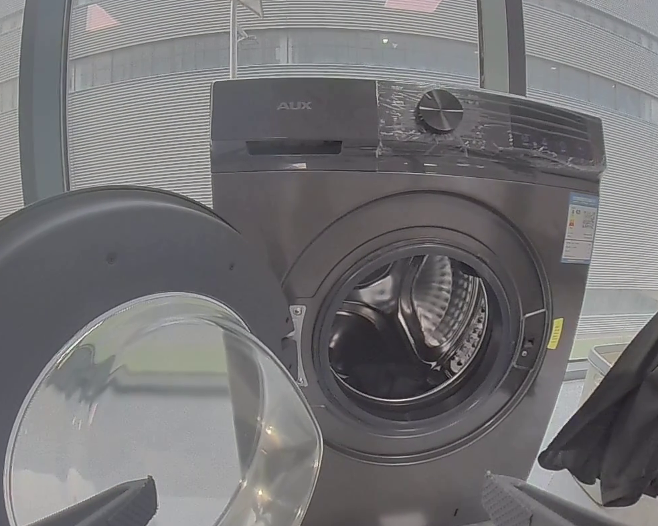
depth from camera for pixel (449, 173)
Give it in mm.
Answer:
458 mm
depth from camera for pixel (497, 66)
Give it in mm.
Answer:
981 mm
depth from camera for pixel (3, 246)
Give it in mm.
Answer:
155 mm
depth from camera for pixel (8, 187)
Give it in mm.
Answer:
883 mm
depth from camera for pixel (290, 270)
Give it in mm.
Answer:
476 mm
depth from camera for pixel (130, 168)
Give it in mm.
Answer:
1056 mm
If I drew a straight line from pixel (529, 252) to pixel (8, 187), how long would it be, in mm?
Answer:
1444 mm
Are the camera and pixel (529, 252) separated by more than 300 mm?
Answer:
yes
